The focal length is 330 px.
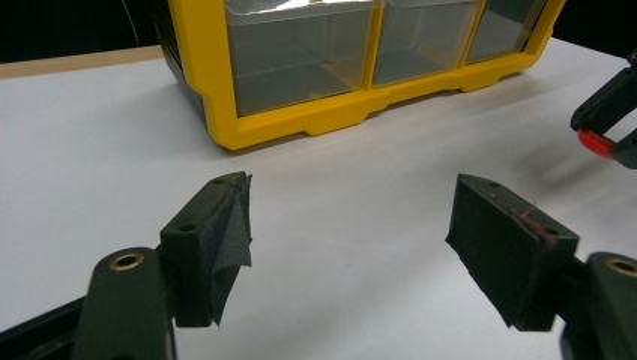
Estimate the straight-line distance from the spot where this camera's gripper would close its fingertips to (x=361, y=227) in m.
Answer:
0.089

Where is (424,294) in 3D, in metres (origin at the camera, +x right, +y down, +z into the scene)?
(0.054, 0.058, 0.166)

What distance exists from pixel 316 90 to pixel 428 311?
0.178 m

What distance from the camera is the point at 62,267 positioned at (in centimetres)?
16.4

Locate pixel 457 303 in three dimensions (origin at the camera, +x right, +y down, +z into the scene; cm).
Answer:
(7.0, 6.2, 16.3)

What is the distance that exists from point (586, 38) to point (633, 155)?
3.656 ft

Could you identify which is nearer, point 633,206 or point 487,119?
point 633,206

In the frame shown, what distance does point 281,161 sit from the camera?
0.797 feet

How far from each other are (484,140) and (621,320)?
26.2 cm

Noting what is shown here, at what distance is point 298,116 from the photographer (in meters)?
0.247

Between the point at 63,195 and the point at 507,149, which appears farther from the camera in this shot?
the point at 507,149

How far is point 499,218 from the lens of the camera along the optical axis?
80 mm

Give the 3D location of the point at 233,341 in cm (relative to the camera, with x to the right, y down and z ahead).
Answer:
(-3.7, 7.1, 14.2)

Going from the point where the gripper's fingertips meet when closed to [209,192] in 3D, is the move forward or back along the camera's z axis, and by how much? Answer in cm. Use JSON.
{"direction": "back", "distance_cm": 2.6}

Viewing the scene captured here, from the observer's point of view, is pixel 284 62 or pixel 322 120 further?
pixel 322 120

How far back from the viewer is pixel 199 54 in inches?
7.26

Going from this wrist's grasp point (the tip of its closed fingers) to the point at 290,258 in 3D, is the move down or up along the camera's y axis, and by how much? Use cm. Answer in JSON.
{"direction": "down", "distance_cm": 3.5}

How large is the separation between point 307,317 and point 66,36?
4.430ft

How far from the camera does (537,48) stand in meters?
0.379

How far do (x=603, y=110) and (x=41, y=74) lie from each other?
0.488 meters

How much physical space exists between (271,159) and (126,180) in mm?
98

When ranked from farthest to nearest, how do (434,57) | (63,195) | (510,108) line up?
(510,108)
(434,57)
(63,195)

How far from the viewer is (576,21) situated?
988 mm

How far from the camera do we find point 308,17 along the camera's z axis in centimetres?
21.7

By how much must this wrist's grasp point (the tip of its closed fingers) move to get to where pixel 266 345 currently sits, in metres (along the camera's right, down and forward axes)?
(-0.032, 0.065, 0.028)

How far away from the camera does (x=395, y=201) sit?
0.218 m

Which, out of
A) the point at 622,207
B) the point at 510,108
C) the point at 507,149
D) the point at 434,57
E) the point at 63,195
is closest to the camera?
the point at 63,195
